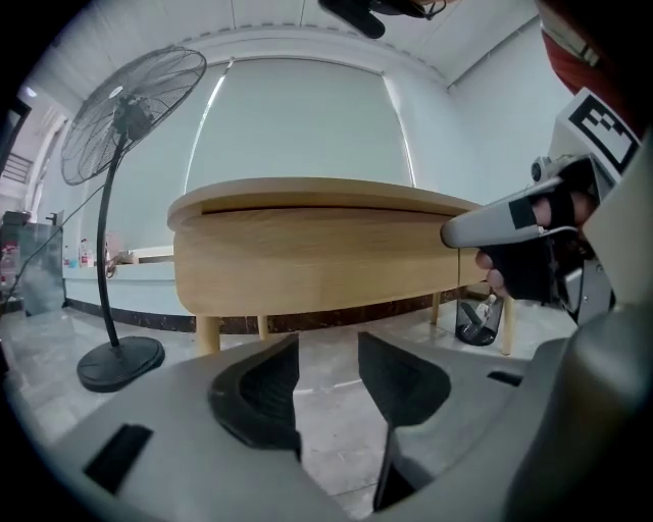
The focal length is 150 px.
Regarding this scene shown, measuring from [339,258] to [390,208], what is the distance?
0.087m

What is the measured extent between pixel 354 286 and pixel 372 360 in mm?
96

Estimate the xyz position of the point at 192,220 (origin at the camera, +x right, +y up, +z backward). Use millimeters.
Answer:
(-147, 42, -133)

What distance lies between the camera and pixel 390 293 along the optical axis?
0.598 ft

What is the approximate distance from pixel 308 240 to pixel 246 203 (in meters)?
0.072

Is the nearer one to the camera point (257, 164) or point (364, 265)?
point (364, 265)

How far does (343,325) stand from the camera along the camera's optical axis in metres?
0.774

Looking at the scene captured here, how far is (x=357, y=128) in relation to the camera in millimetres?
1042

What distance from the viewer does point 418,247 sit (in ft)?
0.610

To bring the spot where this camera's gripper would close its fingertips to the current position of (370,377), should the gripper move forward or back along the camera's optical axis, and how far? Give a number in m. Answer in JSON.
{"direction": "back", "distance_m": 0.029}

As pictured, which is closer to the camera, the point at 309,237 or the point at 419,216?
the point at 309,237

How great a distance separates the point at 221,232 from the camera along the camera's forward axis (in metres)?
0.141

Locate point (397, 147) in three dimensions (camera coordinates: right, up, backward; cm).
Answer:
(61.2, 99.5, -112.9)

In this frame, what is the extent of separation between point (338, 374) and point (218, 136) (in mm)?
1580

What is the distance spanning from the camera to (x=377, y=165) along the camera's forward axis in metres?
1.074

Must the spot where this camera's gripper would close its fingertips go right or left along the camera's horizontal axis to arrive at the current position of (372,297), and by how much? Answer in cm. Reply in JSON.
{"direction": "right", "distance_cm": 4.5}

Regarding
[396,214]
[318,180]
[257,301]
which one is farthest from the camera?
[396,214]

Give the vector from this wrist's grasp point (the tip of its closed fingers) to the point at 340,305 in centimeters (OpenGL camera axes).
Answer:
(0.5, 0.1, -6.1)

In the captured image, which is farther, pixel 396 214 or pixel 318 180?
pixel 396 214

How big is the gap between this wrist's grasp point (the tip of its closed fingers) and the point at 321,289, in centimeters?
6.1

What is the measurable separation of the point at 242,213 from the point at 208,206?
0.034 metres

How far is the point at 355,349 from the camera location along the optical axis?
0.565 meters

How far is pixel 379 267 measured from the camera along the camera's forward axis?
0.578 ft

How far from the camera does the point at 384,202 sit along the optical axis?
158 millimetres

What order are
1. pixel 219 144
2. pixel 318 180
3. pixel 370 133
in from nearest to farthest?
pixel 318 180 < pixel 219 144 < pixel 370 133

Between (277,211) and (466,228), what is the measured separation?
6.60 inches

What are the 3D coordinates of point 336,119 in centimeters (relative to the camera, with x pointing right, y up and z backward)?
(6.3, 113.3, -100.1)
